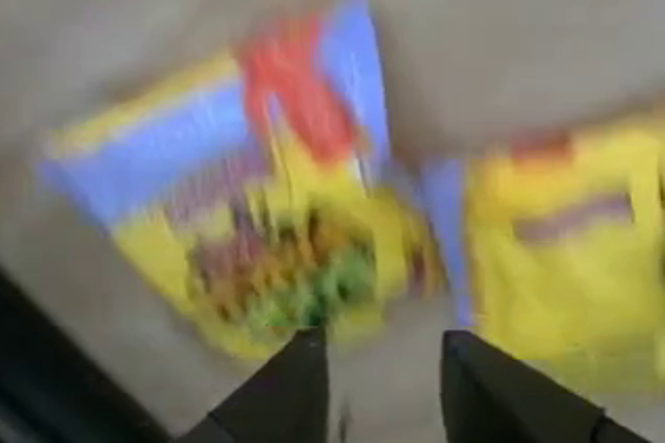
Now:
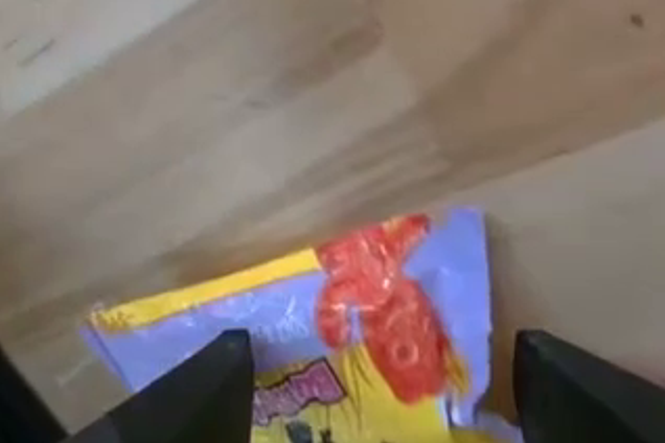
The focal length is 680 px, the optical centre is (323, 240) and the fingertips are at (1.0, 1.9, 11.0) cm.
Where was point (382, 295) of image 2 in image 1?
[294, 82]
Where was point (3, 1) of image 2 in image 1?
out of view
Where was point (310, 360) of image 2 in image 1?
[243, 149]
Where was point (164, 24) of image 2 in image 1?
out of view
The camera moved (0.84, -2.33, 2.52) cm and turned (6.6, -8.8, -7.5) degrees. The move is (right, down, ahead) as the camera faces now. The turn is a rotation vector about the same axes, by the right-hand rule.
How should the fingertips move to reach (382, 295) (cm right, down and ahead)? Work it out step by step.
In image 1: (294, 82)
Lens distortion: small
Without the rotation = (294, 82) rotated by (-6.6, 8.8, 7.5) degrees = (414, 166)
Disparity in y = 166 - 295 = -129 px
Pixels from centre = 166 - 240 = -74 px
Depth = (focal length · move down - pixels from centre · move ahead) / disparity = (680 · (-2.33) - (-74) · 2.52) / (-129) = (-1584.4 - (-186.48)) / (-129) = -1397.92 / (-129) = 10.8 cm
Right of the camera = (x - centre x) · depth / focal length = (382 - 323) · 10.8 / 680 = 0.9 cm
Down from the camera = (y - centre y) · depth / focal length = (295 - 240) · 10.8 / 680 = 0.9 cm
Offset = (right, down, depth) - fingertips = (0.9, 0.9, 10.8) - (1.0, 1.9, 11.0) = (-0.1, -1.0, -0.2) cm
Between the fingers? maybe
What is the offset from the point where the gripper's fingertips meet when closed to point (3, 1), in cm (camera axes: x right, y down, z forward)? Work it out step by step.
In image 1: out of view, so can't triangulate
Depth ≈ 11.3 cm
Right of the camera = (x - centre x) · depth / focal length = (3 - 323) · 11.3 / 680 = -5.3 cm
Down from the camera = (y - centre y) · depth / focal length = (1 - 240) · 11.3 / 680 = -4.0 cm
Offset = (right, down, depth) - fingertips = (-5.3, -4.0, 11.3) - (1.0, 1.9, 11.0) = (-6.3, -5.9, 0.3) cm
Between the fingers? no
